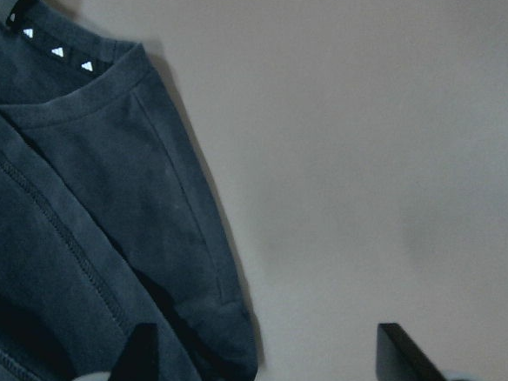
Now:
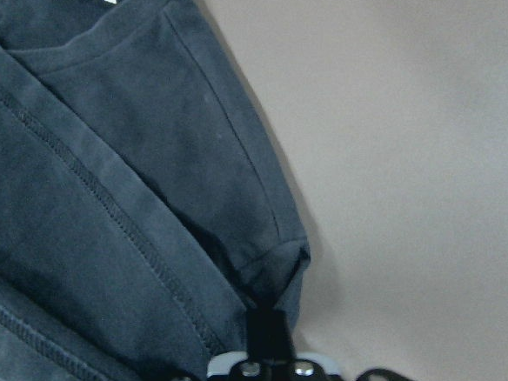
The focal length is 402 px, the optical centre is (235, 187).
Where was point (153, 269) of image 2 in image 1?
[114, 318]
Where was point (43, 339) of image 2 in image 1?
[24, 371]
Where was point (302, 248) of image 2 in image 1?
[240, 310]
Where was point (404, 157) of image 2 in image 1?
[331, 239]
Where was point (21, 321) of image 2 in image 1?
[6, 355]
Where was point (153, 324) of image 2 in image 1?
[114, 361]
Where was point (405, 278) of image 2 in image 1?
[317, 341]
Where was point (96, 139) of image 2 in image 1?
[71, 197]
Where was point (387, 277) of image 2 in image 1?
[303, 338]
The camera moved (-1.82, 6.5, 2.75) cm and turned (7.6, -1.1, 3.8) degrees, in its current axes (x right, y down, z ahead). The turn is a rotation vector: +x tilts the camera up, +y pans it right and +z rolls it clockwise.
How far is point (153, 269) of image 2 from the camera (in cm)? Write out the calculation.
Match in image 1: (114, 318)
Lens distortion: small
With the camera's turn undone = (114, 318) rotated by (-7.6, 1.1, -3.8) degrees = (127, 387)
Parallax in y = 387 - 269 = 118 px
Pixels from centre = 387 - 187 = 200 px
Depth = (focal length * move down - pixels from centre * move ahead) / parallax = (402 * 6.5 - 200 * 2.75) / 118 = (2613 - 550) / 118 = 2063 / 118 = 17.5 cm
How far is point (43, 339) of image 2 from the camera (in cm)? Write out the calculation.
Match in image 1: (24, 371)
Lens distortion: small
With the camera's turn undone = (24, 371) rotated by (-7.6, 1.1, -3.8) degrees = (33, 453)
Parallax in y = 453 - 339 = 114 px
Pixels from centre = 453 - 187 = 266 px
Depth = (focal length * move down - pixels from centre * move ahead) / parallax = (402 * 6.5 - 266 * 2.75) / 114 = (2613 - 731.5) / 114 = 1881.5 / 114 = 16.5 cm
